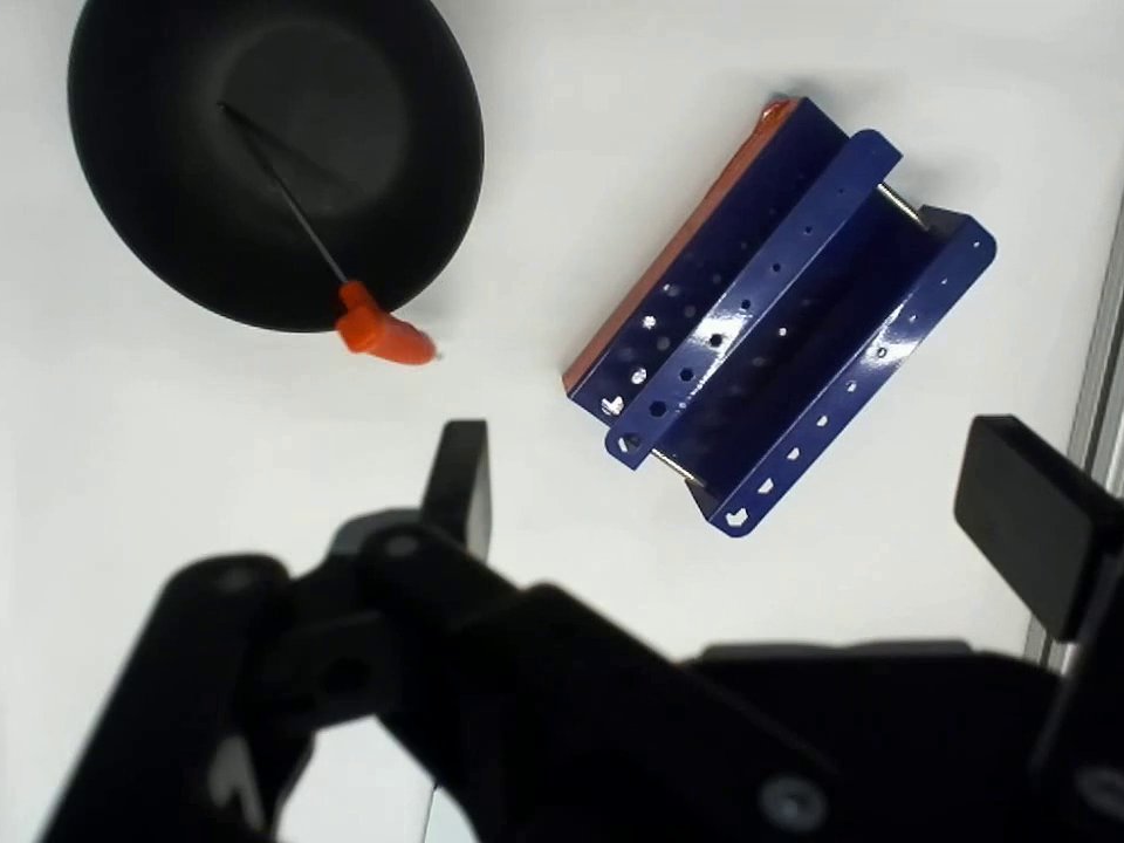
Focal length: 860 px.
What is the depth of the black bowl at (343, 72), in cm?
37.3
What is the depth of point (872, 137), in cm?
39.5
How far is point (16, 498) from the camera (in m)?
0.471
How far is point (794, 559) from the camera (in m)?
0.542
